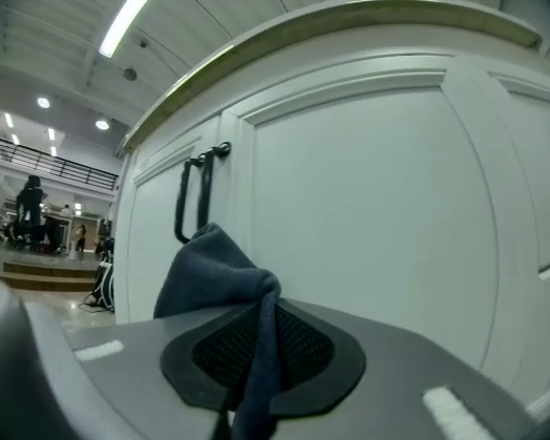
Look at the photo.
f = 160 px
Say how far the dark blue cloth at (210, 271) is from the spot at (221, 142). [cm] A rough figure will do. 14 cm
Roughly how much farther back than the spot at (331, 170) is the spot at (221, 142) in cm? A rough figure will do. 5 cm
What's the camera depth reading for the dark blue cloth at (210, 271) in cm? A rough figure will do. 10 cm
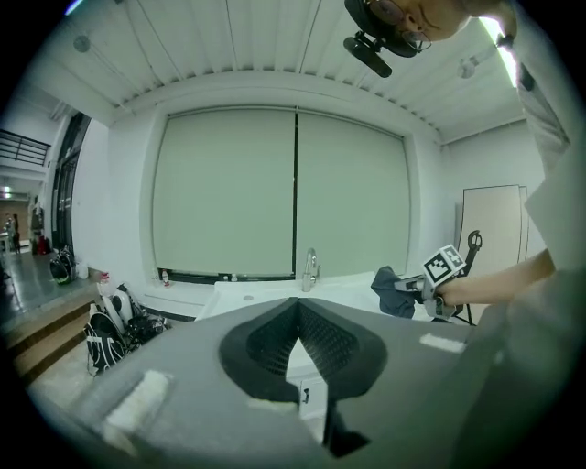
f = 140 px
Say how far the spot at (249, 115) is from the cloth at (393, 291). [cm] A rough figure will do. 196 cm
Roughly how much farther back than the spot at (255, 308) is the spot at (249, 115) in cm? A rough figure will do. 119 cm
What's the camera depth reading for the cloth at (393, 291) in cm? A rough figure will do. 33 cm
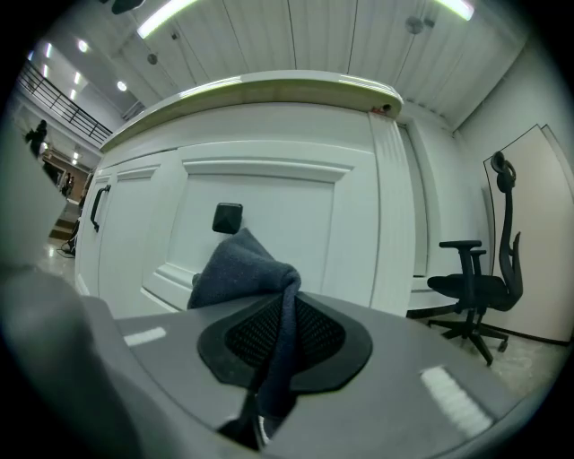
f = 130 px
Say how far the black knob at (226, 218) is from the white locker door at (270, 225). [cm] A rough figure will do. 4 cm
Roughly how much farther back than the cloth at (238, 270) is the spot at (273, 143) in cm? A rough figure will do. 4 cm
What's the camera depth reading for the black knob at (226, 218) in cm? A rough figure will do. 12 cm
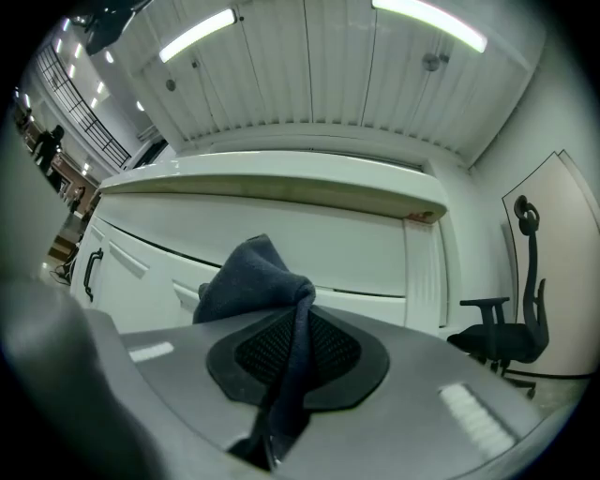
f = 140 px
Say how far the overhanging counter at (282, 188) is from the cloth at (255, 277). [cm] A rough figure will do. 9 cm
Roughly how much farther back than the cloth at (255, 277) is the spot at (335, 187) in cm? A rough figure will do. 3 cm
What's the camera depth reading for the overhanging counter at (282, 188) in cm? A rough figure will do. 15 cm
